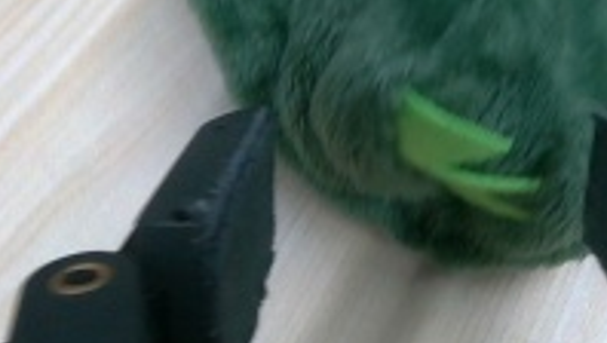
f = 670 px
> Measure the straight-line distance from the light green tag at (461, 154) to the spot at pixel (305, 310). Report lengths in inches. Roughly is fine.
~3 in
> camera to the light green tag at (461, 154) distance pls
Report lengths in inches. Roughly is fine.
~4 in
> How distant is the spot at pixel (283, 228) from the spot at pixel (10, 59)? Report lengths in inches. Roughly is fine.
~4 in
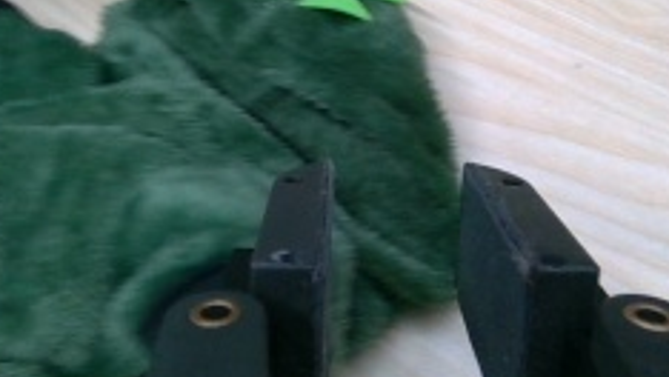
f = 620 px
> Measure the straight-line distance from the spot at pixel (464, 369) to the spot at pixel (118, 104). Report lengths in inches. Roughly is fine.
~5 in
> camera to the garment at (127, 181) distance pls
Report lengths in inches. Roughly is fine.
~6 in
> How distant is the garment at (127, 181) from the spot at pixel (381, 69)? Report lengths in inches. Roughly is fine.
~3 in
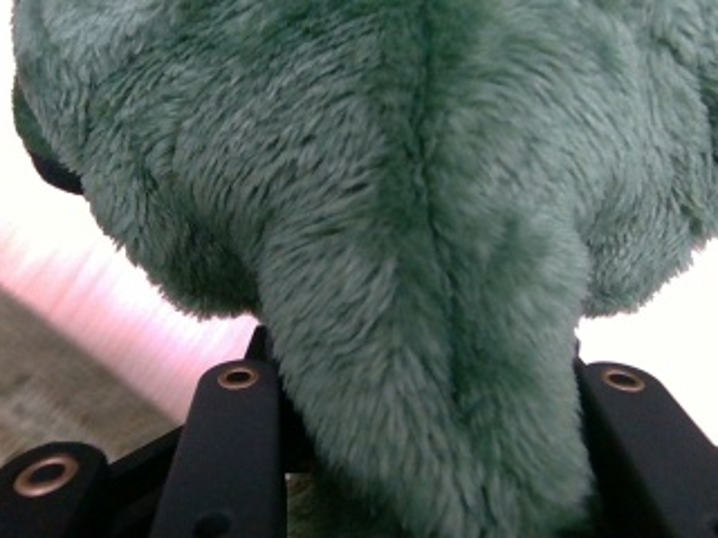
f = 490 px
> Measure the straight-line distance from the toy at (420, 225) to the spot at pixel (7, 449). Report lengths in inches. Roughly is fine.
~6 in
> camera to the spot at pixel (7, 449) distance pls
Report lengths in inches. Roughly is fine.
~6 in
